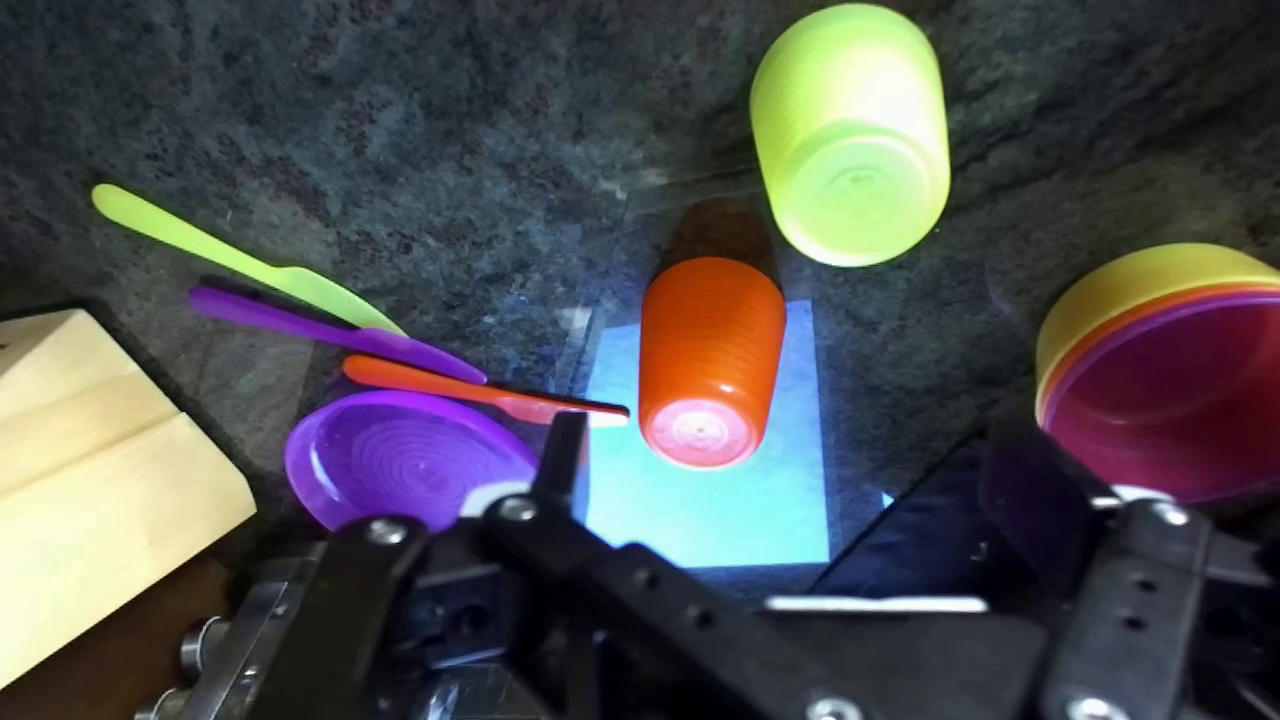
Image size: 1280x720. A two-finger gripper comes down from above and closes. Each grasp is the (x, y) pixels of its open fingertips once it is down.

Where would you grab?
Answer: [[620, 363], [794, 383]]

